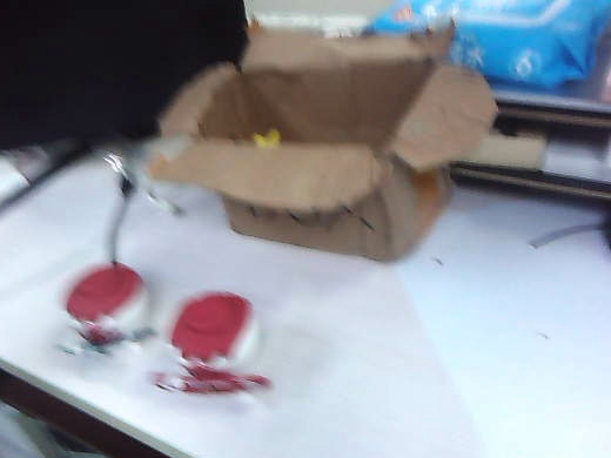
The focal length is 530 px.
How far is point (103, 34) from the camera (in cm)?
60.4
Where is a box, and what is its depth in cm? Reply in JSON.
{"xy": [371, 116], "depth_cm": 49.3}
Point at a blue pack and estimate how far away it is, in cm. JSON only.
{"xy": [531, 41], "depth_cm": 43.4}
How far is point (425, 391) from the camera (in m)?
0.39
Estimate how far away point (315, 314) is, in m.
0.47
